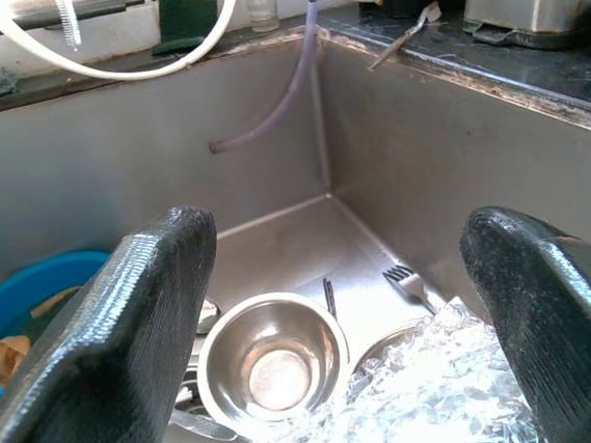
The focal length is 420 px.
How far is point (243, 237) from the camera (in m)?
0.54
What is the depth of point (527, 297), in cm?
7.5
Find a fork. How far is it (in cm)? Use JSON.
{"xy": [407, 281], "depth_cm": 43.1}
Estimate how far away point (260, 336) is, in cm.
39.5
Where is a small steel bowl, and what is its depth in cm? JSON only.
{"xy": [272, 365], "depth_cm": 38.6}
